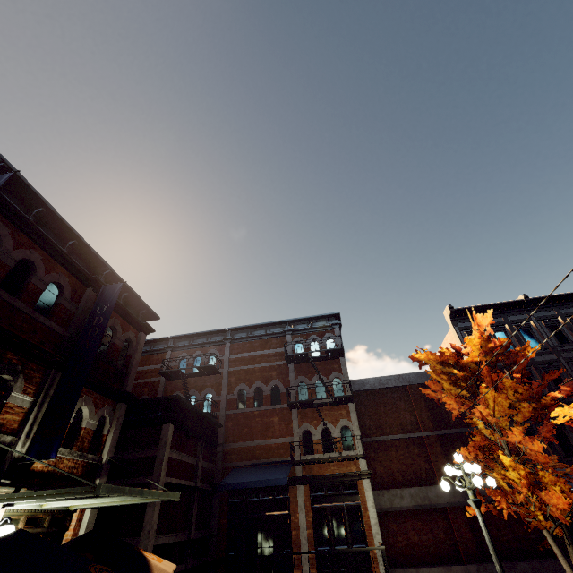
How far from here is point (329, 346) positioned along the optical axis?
17453mm

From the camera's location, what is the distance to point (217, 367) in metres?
16.9

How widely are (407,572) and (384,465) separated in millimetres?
4048

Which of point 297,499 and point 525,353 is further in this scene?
point 297,499

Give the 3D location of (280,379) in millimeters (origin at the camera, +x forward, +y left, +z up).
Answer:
(16547, 336, -5352)

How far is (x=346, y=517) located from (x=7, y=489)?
1206cm

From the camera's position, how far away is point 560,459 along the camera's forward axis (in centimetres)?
1482

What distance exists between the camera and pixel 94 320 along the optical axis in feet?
28.5

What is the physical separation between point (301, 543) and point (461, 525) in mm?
7559

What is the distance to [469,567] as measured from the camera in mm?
12125

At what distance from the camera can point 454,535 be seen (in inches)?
518

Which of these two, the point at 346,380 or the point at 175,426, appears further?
the point at 346,380

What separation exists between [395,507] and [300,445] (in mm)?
5909

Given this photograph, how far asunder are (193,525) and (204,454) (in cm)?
268

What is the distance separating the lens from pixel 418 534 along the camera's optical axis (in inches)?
527

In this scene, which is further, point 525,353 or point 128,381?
point 128,381

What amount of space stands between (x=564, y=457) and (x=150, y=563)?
20237 mm

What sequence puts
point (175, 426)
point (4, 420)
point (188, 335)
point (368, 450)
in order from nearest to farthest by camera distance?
point (4, 420), point (175, 426), point (368, 450), point (188, 335)

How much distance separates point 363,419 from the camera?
16.8m

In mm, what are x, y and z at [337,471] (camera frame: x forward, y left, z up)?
(13367, -2402, -8626)

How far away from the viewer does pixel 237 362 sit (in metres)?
17.7

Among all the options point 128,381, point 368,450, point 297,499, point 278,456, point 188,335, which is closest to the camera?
point 128,381

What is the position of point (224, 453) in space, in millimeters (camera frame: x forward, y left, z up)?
(14656, 3183, -8542)
